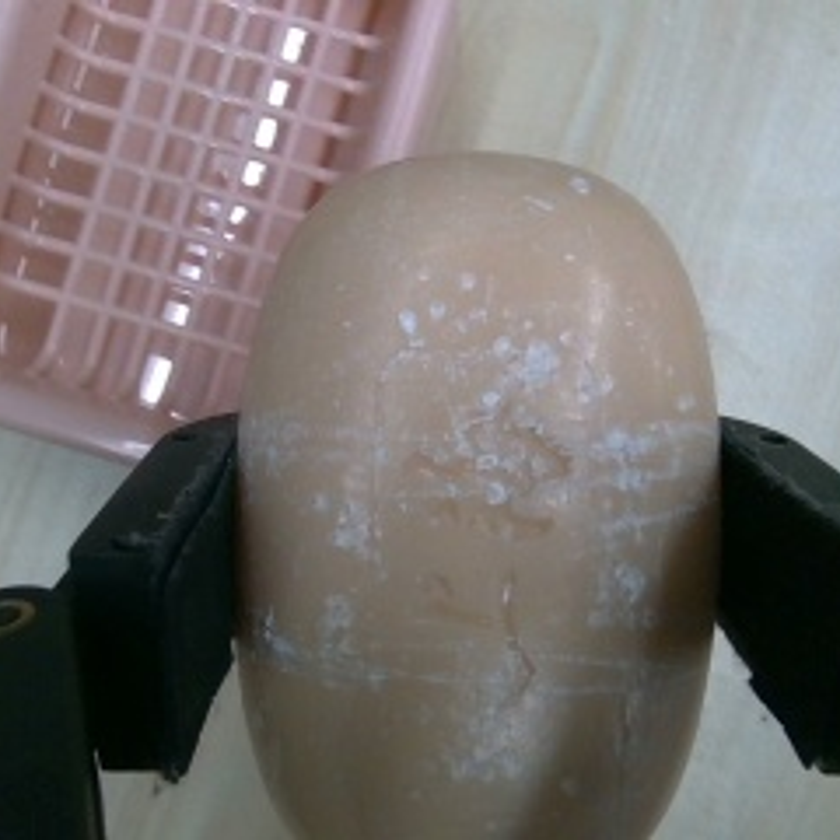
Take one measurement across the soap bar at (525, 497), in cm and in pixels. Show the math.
Physical size ≈ 5.2 cm
Endpoints: (243, 497), (715, 497)
Apparent size = 715 - 243 = 472 px
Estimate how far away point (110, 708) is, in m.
0.070
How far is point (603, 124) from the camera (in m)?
0.172
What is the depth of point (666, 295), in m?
0.084
